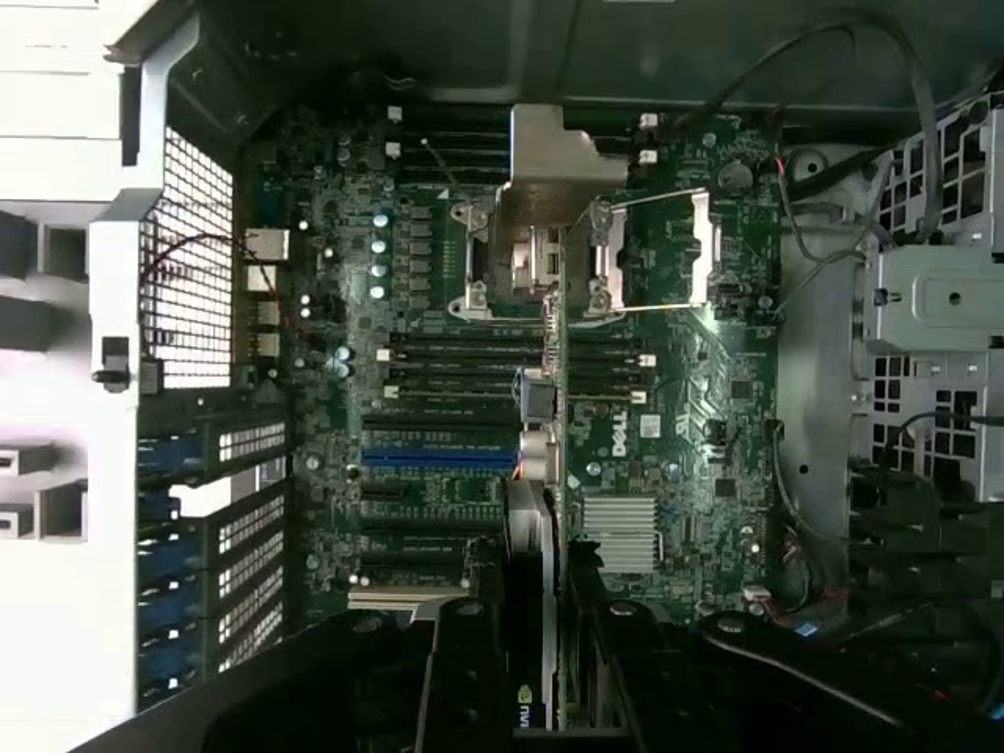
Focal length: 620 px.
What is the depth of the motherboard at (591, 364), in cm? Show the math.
Physical span ≈ 29.8 cm
Endpoints: (260, 363), (774, 365)
Span in pixels = sqrt((774 - 260)^2 + (365 - 363)^2) = 514 px
Depth = focal length * physical span / span in pixels = 620 * 29.8 / 514 = 35.9 cm
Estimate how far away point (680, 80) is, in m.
0.328
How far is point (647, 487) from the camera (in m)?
0.362
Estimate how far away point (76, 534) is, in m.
0.346
